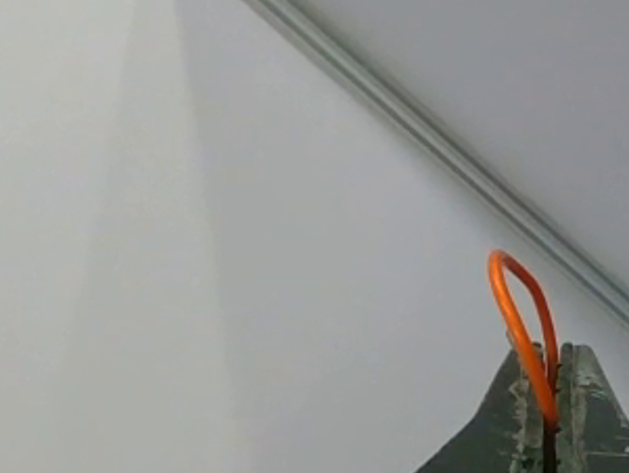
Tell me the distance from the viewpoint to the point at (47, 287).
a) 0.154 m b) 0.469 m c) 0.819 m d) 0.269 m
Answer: c
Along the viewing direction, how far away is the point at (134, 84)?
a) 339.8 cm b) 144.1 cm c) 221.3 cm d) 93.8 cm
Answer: d
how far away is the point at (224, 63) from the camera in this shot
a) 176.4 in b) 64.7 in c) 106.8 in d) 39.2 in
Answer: d
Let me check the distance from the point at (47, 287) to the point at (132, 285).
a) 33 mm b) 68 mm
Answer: b
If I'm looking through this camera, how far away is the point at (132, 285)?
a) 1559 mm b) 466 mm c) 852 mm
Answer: c
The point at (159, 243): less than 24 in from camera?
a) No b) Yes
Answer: a
